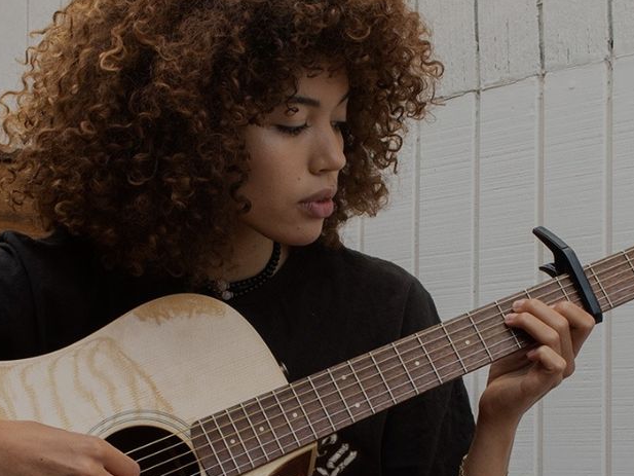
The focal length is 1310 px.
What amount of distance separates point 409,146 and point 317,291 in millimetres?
421

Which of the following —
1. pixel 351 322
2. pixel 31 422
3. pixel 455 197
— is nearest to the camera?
pixel 31 422

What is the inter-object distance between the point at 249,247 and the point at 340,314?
135 mm

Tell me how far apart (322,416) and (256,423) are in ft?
0.23

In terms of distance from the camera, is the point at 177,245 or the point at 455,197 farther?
the point at 455,197

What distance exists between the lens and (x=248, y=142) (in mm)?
1416

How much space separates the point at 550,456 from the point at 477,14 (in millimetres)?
608

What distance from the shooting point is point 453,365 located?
4.57ft

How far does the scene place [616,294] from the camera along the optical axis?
4.62ft

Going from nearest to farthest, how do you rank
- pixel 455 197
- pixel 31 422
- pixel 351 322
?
pixel 31 422 → pixel 351 322 → pixel 455 197

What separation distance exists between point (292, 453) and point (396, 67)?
0.47 metres

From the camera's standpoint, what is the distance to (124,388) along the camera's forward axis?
136cm

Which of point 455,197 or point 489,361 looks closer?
point 489,361

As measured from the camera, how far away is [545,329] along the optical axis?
4.49 feet

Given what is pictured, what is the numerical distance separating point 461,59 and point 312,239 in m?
0.52

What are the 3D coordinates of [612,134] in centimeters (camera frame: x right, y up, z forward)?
(37, 13, 163)

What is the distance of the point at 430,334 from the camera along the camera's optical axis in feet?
4.60

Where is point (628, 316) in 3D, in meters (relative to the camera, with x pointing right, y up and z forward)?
(0.38, -0.09, 1.60)

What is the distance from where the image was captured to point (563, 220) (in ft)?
5.50

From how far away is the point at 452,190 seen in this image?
1.83m

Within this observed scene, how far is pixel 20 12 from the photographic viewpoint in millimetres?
2768

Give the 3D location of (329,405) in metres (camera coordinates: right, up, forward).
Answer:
(0.01, -0.17, 1.36)

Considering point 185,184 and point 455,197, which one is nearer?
point 185,184
